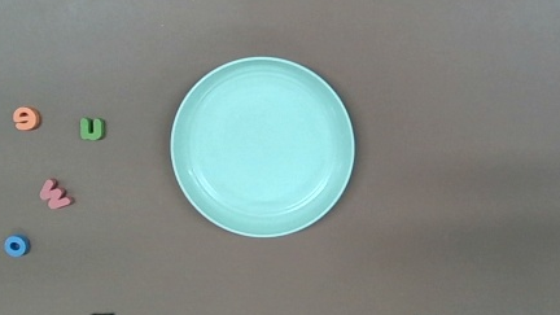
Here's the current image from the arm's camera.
[request] How wide is the blue plate, so I know how far to open the claw? Reply in plain English.
[reply] The true width of the blue plate is 198 mm.
